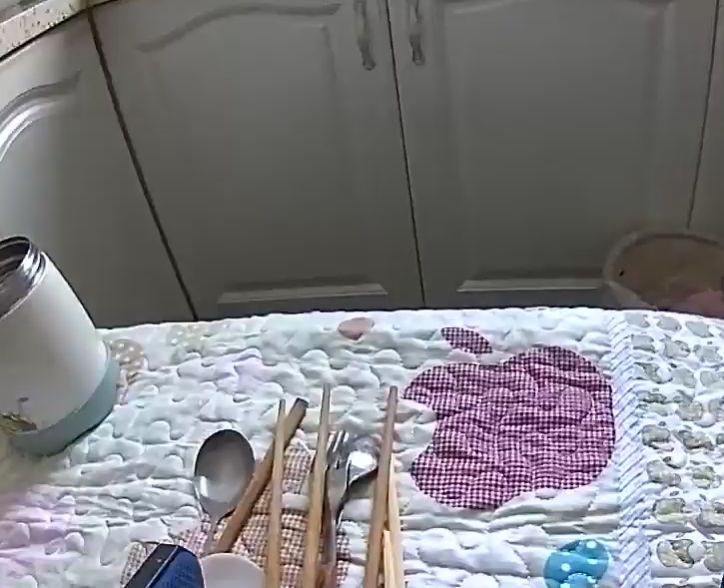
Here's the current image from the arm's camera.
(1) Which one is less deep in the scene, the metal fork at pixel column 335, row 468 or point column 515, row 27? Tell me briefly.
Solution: That's the metal fork at pixel column 335, row 468.
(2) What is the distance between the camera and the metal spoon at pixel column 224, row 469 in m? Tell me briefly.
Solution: About 0.352 meters from the camera.
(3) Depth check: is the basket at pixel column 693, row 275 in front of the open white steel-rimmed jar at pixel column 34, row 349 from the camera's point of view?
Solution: No.
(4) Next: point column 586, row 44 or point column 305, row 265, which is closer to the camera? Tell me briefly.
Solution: Point column 586, row 44 is closer.
